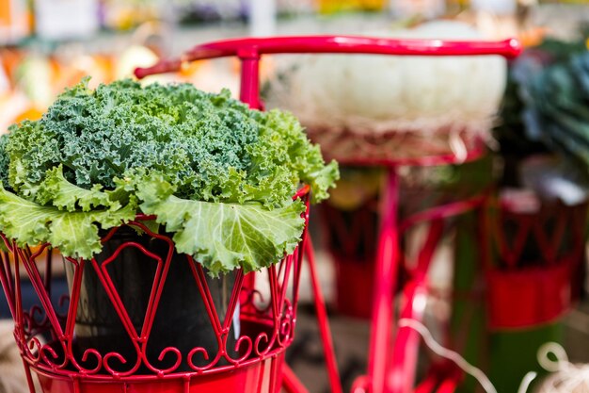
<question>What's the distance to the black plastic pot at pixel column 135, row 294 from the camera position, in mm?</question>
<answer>Approximately 991 millimeters.</answer>
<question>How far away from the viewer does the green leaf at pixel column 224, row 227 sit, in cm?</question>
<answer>Approximately 91.9 centimeters.</answer>
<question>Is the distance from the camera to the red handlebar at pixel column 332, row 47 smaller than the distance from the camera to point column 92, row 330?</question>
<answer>No.</answer>
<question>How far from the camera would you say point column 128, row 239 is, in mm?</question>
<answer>The depth is 973 millimeters.</answer>
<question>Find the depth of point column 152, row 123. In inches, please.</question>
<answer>38.3 inches, roughly.</answer>
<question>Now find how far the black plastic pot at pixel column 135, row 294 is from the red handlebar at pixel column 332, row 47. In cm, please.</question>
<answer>Around 37.3 centimeters, point to point.</answer>
